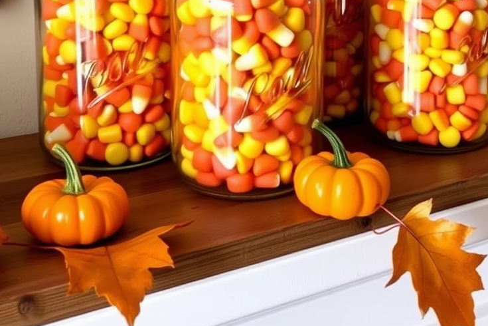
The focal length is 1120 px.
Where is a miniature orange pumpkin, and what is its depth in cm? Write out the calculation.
Position in the image: (340, 181)
Opposite edges: (297, 165), (387, 197)
Span in the image = sqrt((387 - 297)**2 + (197 - 165)**2) = 96 px
Actual span ~ 5.6 cm
Depth = focal length * actual span / span in the image = 1120 * 5.6 / 96 = 65.3 cm
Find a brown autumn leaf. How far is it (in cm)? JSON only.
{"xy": [439, 269], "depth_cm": 64.5}
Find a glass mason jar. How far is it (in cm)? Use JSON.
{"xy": [245, 58], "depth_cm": 66.3}
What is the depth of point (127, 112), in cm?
72.3
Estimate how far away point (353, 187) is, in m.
0.652
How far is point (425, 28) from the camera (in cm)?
74.5
